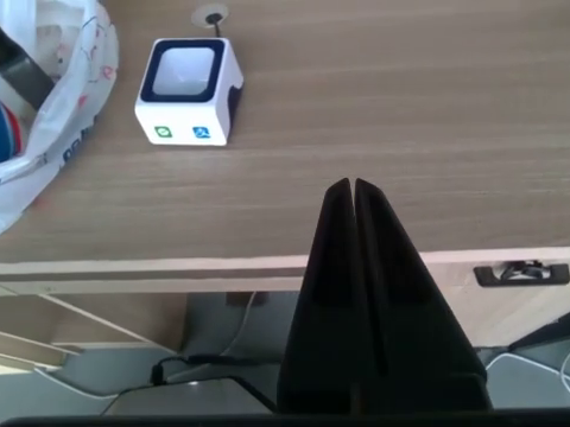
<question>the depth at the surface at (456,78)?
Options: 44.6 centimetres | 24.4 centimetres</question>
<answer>44.6 centimetres</answer>
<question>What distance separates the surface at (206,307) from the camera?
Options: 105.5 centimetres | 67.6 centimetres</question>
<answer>105.5 centimetres</answer>
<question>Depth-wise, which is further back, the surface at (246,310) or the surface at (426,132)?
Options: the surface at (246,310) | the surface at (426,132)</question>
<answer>the surface at (246,310)</answer>
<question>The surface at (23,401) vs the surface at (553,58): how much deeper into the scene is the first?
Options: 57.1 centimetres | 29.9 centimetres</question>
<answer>57.1 centimetres</answer>
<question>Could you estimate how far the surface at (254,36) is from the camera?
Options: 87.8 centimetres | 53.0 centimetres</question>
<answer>53.0 centimetres</answer>
